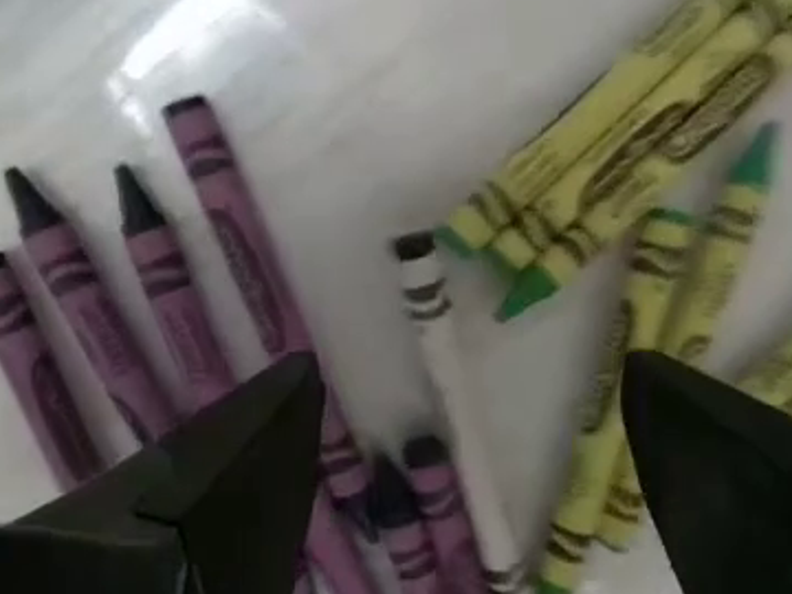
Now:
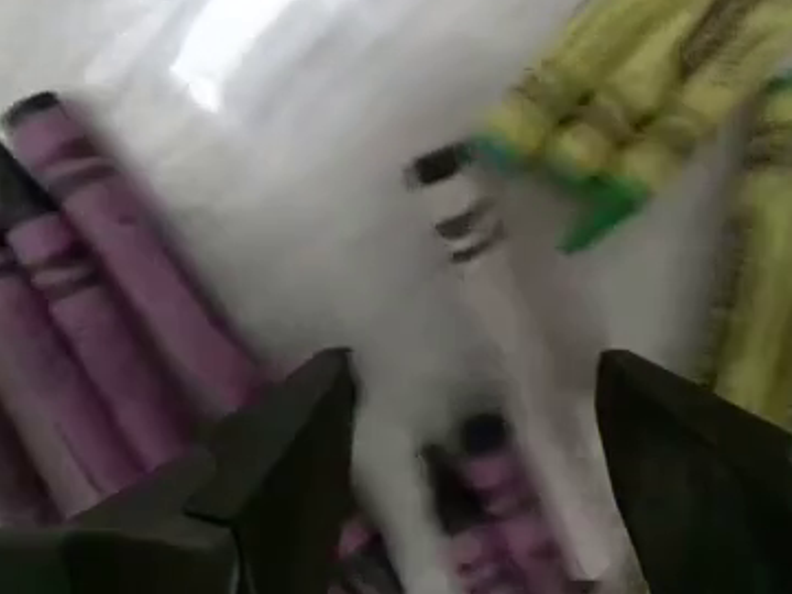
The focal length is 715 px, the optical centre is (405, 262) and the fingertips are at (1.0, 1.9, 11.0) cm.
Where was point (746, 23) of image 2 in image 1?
[632, 175]
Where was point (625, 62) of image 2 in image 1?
[547, 193]
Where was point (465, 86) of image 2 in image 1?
[434, 195]
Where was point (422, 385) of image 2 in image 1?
[380, 411]
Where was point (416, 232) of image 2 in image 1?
[392, 294]
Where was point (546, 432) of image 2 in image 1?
[473, 453]
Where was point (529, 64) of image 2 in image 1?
[481, 185]
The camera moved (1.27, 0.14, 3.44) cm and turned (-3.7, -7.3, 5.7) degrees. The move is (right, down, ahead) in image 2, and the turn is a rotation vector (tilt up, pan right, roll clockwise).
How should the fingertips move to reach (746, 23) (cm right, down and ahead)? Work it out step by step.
Match in image 1: (632, 175)
Lens distortion: small
Without the rotation = (632, 175) rotated by (3.7, 7.3, -5.7) degrees = (727, 94)
Shift in y = 94 − 23 = 71 px
Pixels from centre = 94 − 262 = -168 px
Depth = (focal length × move down − pixels from centre × move ahead) ÷ shift = (715 × 0.14 − (-168) × 3.44) ÷ 71 = (100.1 − (-577.92)) ÷ 71 = 678.02 ÷ 71 = 9.5 cm
Right of the camera = (x − centre x) × depth ÷ focal length = (746 − 405) × 9.5 ÷ 715 = 4.5 cm
Down from the camera = (y − centre y) × depth ÷ focal length = (23 − 262) × 9.5 ÷ 715 = -3.2 cm
Offset = (right, down, depth) − fingertips = (4.5, -3.2, 9.5) − (1.0, 1.9, 11.0) = (3.5, -5.1, -1.5) cm
Between the fingers? no
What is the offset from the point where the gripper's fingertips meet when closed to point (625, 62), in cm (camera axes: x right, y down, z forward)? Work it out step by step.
Match in image 1: (547, 193)
Lens distortion: small
Without the rotation = (547, 193) rotated by (3.7, 7.3, -5.7) degrees = (636, 124)
Shift in y = 124 − 62 = 62 px
Pixels from centre = 124 − 262 = -138 px
Depth = (focal length × move down − pixels from centre × move ahead) ÷ shift = (715 × 0.14 − (-138) × 3.44) ÷ 62 = (100.1 − (-474.72)) ÷ 62 = 574.82 ÷ 62 = 9.3 cm
Right of the camera = (x − centre x) × depth ÷ focal length = (625 − 405) × 9.3 ÷ 715 = 2.9 cm
Down from the camera = (y − centre y) × depth ÷ focal length = (62 − 262) × 9.3 ÷ 715 = -2.6 cm
Offset = (right, down, depth) − fingertips = (2.9, -2.6, 9.3) − (1.0, 1.9, 11.0) = (1.9, -4.5, -1.7) cm
Between the fingers? no
